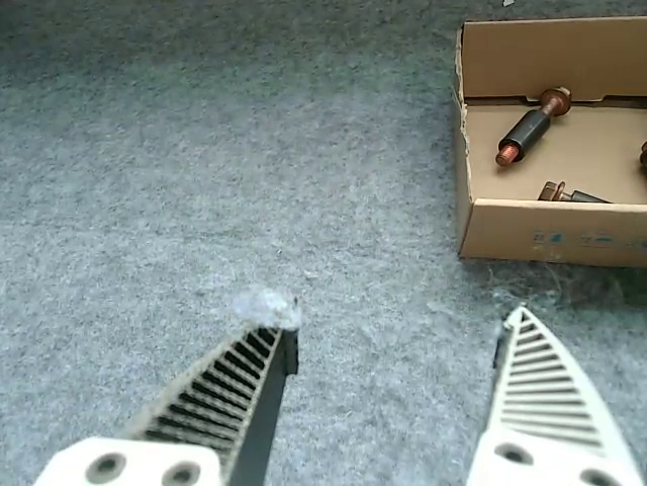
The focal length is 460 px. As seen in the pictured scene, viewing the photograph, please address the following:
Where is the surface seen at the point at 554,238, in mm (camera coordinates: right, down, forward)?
(119, -3, 235)

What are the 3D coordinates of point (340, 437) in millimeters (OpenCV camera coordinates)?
(8, 93, 219)

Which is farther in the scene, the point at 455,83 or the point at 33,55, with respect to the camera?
the point at 33,55

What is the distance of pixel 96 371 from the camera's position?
25.3cm

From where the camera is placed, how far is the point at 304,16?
42.0 cm

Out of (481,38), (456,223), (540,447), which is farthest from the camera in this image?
(481,38)

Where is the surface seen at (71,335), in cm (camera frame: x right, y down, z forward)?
(-14.6, 5.3, 26.6)

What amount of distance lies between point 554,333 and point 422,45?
0.842ft

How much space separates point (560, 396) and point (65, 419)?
24.3 cm

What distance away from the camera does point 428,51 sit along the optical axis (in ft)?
1.223

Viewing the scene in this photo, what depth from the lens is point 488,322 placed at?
241mm

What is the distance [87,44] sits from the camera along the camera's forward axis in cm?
43.8

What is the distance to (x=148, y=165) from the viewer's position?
0.337 m

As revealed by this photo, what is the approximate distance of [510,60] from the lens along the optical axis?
306 millimetres

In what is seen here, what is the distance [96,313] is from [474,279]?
22.1cm

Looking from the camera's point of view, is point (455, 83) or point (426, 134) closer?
point (455, 83)

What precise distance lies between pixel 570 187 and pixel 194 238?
237mm

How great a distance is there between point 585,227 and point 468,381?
0.094 meters

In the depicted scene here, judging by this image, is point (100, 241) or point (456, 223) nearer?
point (456, 223)

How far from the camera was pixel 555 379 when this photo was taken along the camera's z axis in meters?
0.095

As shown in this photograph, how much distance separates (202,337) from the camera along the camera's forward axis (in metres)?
0.256

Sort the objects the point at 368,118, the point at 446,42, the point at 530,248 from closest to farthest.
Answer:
the point at 530,248, the point at 368,118, the point at 446,42

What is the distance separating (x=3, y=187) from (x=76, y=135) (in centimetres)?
6.6
